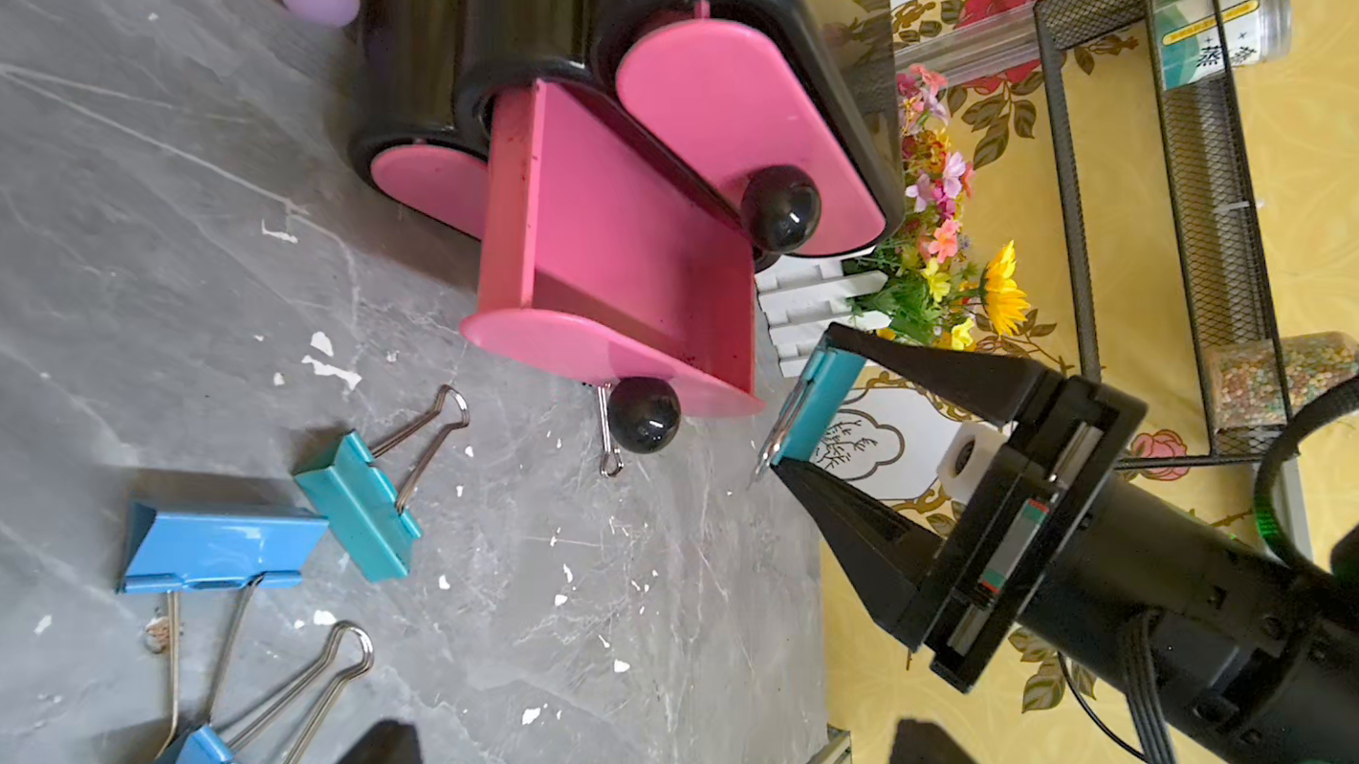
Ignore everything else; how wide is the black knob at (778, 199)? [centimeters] About 2.8 cm, judging by the image.
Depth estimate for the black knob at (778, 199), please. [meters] 0.233 m, roughly.
